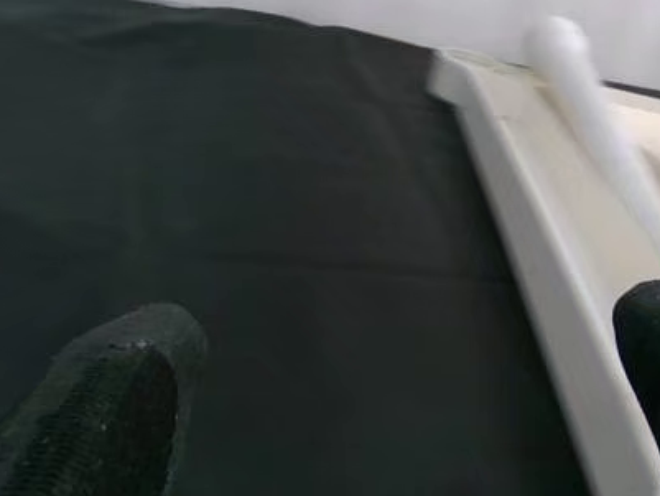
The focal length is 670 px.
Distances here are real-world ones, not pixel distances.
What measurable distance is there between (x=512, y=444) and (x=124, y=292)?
0.573 feet

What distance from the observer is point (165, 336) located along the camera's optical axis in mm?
86

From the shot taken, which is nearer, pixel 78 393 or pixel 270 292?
pixel 78 393

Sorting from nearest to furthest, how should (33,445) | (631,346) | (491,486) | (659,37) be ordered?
(33,445), (631,346), (491,486), (659,37)

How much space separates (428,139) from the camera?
1.526 ft

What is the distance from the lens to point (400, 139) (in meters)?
0.460

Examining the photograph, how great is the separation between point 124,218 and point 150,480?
0.272m

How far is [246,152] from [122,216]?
98mm

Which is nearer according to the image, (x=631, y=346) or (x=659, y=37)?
(x=631, y=346)

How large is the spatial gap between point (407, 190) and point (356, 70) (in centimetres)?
18.1

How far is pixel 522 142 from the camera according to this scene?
44.4 cm

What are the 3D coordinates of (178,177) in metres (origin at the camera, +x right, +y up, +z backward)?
(-0.082, 0.039, -0.372)

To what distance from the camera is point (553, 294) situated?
0.971ft

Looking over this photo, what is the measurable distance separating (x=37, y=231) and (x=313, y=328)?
5.24 inches

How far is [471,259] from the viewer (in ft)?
1.189

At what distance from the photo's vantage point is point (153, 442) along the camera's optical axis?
3.12 inches

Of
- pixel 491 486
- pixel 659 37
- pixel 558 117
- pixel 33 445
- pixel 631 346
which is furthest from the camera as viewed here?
pixel 659 37

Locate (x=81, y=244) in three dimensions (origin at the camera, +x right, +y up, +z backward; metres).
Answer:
(-0.113, 0.002, -0.313)

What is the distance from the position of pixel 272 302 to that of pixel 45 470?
0.815ft

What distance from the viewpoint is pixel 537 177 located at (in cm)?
41.7

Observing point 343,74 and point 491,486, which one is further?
point 343,74

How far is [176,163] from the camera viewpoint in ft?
1.252

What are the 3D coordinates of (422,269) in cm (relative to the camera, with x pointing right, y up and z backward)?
(4.8, -1.1, -35.1)
